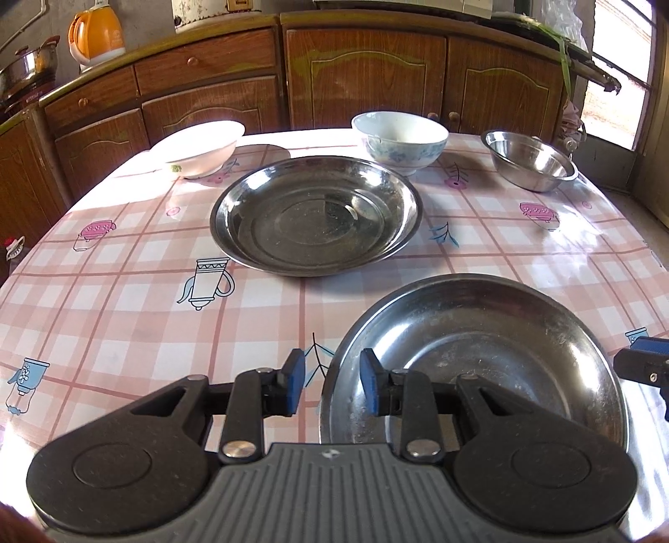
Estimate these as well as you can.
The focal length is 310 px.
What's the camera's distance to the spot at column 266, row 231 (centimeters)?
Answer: ~31 cm
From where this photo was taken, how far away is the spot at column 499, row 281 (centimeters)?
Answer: ~22 cm
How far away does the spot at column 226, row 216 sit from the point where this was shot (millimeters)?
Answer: ~303 mm
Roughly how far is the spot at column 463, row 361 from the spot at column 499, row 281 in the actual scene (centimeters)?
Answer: ~7 cm
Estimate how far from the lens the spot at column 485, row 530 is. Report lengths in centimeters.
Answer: ~4 cm
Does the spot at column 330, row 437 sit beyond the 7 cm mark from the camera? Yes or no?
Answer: yes
